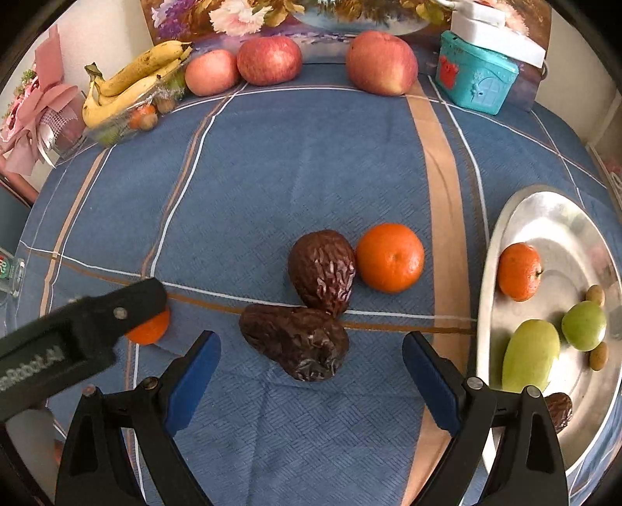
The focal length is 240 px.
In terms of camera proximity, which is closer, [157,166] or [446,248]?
[446,248]

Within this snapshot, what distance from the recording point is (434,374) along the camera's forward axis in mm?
74

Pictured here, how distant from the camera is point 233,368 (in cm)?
12.3

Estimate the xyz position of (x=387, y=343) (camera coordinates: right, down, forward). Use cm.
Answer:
(4.1, 4.1, 11.9)

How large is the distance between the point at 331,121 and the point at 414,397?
0.21 m

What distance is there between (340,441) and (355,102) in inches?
10.27

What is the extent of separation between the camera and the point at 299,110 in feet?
0.60

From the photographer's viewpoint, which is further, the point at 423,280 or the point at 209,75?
the point at 209,75

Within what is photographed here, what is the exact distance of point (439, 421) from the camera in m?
0.06

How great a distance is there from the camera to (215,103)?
0.689 ft

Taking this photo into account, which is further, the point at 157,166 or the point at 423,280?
the point at 157,166

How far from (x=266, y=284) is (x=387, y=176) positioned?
0.11 m

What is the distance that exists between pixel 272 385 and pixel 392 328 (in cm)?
7.2

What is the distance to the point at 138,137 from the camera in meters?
0.22

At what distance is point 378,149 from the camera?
157 mm

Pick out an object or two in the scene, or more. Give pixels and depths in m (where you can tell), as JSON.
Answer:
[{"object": "glass mug", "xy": [12, 273]}, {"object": "pink bouquet", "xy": [35, 113]}, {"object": "wrinkled dark fruit", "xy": [297, 341], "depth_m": 0.094}, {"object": "teal box", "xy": [476, 78]}, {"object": "silver plate", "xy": [560, 218]}, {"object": "green mango", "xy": [530, 355]}]

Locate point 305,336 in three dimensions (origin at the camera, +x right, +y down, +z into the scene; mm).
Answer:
(-2, 28, 94)

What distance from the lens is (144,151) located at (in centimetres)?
20.1
